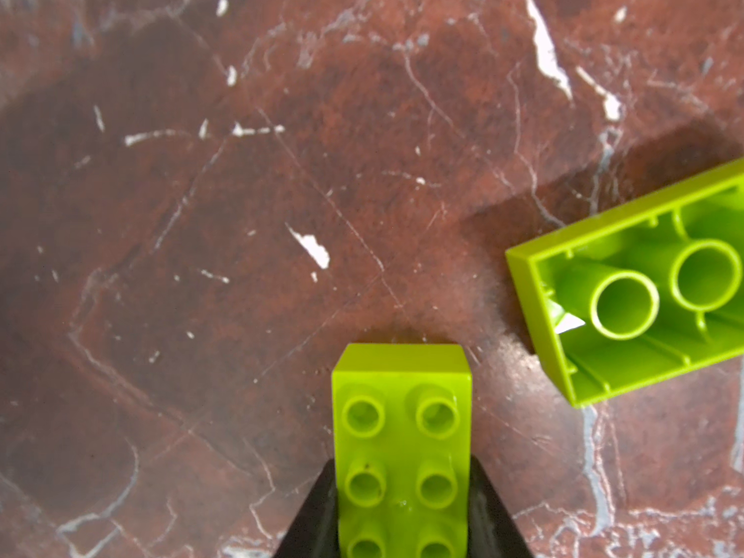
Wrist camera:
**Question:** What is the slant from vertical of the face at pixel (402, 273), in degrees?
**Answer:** ~90 deg

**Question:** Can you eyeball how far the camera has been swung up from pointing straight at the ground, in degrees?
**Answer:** ~12 deg

